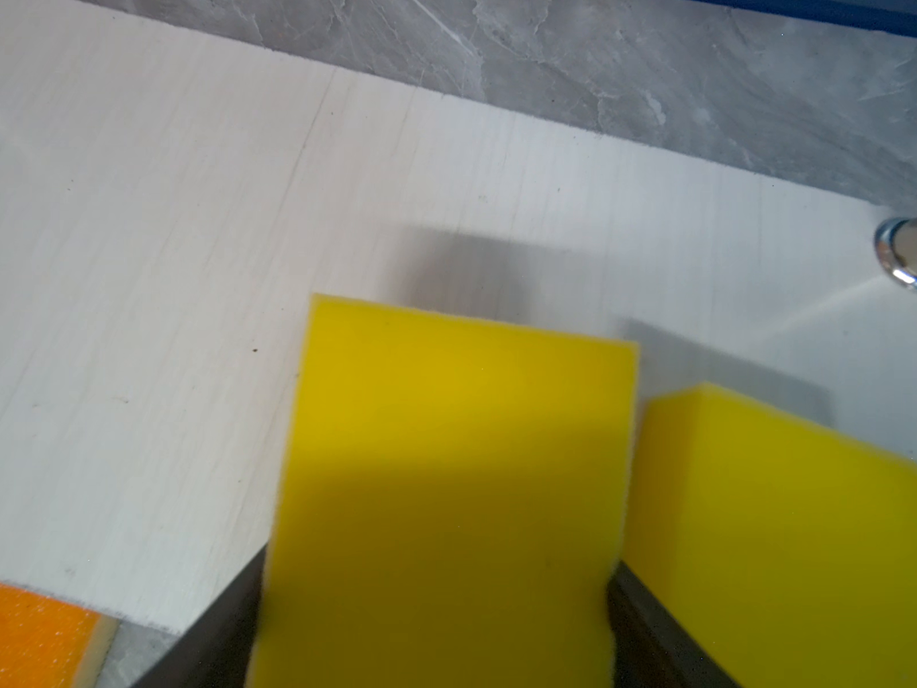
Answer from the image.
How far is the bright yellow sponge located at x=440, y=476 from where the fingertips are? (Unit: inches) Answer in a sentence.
Measured at the fingertips, my distance to the bright yellow sponge located at x=440, y=476 is 1.1 inches.

